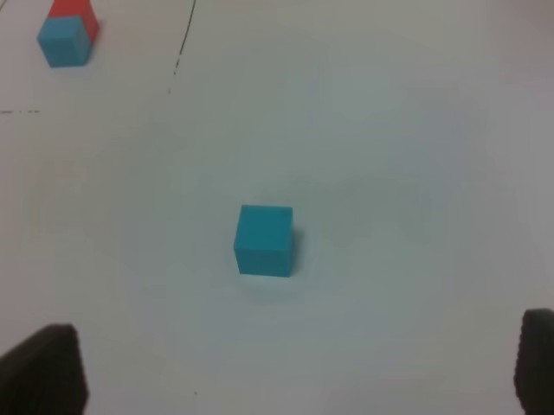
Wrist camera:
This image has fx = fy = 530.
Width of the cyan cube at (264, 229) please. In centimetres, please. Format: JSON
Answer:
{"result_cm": 4.3}
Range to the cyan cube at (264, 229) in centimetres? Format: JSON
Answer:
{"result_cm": 39.1}
